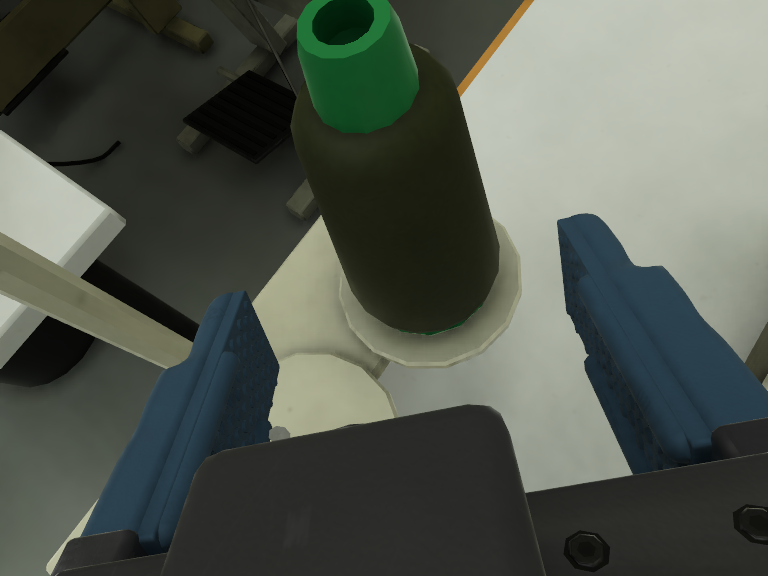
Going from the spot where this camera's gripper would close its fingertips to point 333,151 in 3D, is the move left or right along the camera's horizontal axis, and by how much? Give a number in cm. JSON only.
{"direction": "left", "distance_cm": 2.0}

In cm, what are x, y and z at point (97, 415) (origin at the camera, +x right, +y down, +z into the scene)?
(-62.4, 27.8, 126.5)

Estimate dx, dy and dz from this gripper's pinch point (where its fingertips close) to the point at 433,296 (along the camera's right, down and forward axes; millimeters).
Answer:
(13, 1, 68)

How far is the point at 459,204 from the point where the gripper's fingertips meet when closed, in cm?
4.7

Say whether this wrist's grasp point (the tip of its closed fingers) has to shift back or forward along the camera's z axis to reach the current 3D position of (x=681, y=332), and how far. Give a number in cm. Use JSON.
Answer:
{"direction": "back", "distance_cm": 5.8}

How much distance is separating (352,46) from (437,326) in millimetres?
138

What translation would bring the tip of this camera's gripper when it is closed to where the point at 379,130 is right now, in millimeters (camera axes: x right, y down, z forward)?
(-8, -45, -1)

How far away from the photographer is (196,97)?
1561 millimetres

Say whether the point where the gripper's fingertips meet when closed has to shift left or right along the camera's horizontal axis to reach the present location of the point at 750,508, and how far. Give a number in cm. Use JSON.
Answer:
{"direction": "right", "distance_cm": 3.3}

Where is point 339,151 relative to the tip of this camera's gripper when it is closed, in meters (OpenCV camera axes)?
(-0.019, -0.040, 0.001)

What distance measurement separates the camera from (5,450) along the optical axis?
1277 mm

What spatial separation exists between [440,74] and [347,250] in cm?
7.0

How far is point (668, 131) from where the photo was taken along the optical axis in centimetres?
40.7

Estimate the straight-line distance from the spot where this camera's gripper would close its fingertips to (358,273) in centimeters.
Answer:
6.7

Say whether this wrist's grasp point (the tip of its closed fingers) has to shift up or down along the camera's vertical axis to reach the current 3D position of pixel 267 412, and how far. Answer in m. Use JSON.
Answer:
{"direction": "down", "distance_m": 0.030}

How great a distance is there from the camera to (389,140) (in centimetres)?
15.7

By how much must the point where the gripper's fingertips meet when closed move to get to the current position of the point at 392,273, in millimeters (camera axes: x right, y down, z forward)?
(-3, -8, 50)

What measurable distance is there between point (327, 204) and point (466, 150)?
4.6 centimetres

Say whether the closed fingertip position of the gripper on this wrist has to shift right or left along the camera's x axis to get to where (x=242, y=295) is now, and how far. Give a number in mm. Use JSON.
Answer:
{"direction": "left", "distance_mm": 44}

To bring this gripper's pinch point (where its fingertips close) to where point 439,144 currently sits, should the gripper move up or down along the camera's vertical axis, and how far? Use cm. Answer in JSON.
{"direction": "up", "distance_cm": 4.3}
